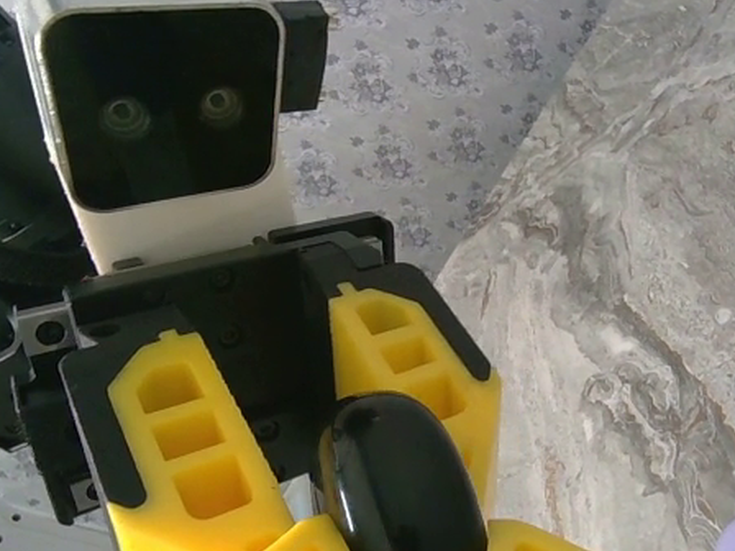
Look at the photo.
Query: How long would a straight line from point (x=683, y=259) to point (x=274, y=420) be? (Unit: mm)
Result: 343 mm
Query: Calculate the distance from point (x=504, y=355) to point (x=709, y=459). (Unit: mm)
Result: 226 mm
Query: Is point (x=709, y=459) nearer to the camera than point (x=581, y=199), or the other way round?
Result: point (x=709, y=459)
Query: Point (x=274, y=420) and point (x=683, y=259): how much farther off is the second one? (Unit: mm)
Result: 247 mm
